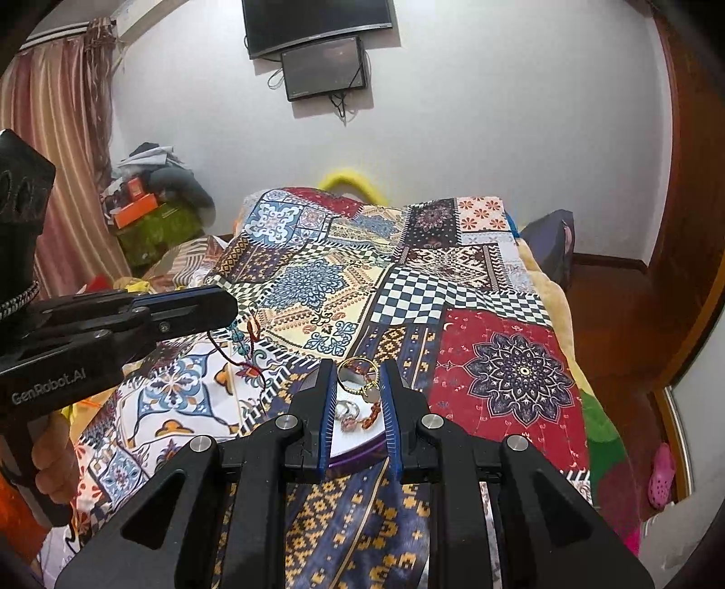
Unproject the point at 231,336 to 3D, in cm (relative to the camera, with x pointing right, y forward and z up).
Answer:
(-16.0, 34.1, -4.8)

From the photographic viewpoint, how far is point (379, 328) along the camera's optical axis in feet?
1.093

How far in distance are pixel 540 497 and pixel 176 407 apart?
0.307 metres

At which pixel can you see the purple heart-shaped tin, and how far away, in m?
[357,455], 0.181 m

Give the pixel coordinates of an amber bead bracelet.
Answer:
[371, 416]

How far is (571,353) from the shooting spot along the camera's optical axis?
35.2cm

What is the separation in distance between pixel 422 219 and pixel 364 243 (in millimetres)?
219

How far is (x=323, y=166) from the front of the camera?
135.9 centimetres

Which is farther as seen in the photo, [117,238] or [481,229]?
[117,238]

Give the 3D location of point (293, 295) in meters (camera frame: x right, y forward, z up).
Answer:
(-0.088, 0.401, 0.007)

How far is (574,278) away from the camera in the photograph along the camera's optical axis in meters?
1.231

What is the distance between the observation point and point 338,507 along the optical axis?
16.7 cm

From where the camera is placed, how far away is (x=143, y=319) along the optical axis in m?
0.087

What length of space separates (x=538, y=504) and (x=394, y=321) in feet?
0.980

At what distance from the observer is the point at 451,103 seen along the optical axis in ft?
3.360

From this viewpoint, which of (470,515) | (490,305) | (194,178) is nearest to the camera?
(470,515)

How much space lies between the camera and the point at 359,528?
0.490ft

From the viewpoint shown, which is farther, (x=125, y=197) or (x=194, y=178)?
(x=194, y=178)

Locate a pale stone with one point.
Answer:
(371, 392)

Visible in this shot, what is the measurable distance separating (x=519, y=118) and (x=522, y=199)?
438 millimetres
